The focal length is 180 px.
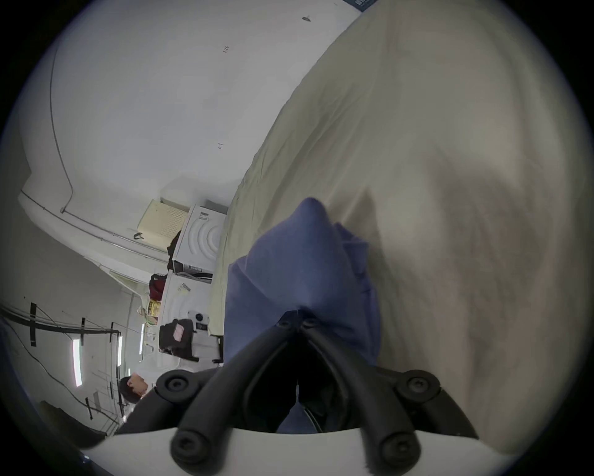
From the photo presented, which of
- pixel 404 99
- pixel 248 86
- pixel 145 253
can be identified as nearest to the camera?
pixel 404 99

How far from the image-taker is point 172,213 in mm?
1441

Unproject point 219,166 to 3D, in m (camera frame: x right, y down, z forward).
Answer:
(-0.602, -0.553, 1.211)

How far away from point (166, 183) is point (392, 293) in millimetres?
1855

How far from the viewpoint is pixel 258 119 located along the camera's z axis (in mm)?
905

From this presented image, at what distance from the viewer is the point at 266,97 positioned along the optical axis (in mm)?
784

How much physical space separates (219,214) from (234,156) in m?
0.57

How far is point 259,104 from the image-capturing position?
0.82 meters

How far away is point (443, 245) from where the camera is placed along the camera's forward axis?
6.6cm

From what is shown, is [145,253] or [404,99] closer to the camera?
[404,99]

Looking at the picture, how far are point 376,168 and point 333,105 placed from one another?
165 millimetres

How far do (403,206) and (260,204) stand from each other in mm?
328

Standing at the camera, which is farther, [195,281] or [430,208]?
[195,281]

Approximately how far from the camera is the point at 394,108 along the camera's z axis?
108mm

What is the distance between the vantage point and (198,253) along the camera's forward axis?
1.22m

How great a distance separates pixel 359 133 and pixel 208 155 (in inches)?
51.81

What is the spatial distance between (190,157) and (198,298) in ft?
3.48

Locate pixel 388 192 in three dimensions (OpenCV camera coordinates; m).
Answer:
(0.060, -0.030, 0.103)

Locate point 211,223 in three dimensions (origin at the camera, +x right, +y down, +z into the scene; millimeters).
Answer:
(-739, -129, 1402)

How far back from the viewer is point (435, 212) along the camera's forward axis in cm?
7.3

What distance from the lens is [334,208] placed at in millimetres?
149

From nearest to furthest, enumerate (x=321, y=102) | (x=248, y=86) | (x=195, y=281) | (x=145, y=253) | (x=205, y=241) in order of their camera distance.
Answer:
(x=321, y=102) → (x=248, y=86) → (x=195, y=281) → (x=205, y=241) → (x=145, y=253)
